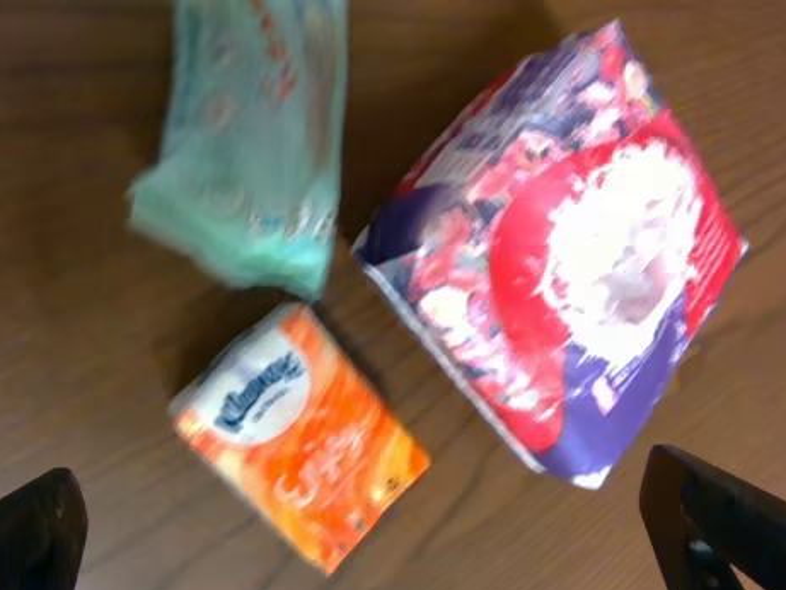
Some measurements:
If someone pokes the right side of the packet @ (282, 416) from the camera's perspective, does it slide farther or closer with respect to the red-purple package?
farther
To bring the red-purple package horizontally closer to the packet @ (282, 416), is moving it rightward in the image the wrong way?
yes
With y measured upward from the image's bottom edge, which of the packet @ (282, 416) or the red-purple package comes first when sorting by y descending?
the red-purple package
